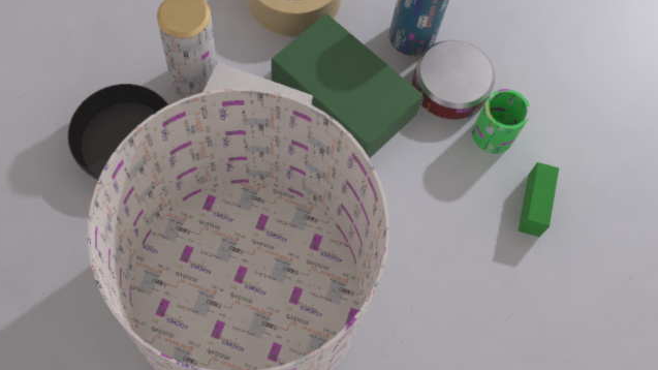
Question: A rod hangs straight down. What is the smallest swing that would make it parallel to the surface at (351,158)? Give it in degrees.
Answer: 0 deg

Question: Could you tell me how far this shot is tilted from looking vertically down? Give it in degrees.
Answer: 22 deg

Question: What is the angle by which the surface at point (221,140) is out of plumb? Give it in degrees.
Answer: 0 deg

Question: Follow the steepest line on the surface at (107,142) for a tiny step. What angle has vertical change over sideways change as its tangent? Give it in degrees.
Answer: 0 deg

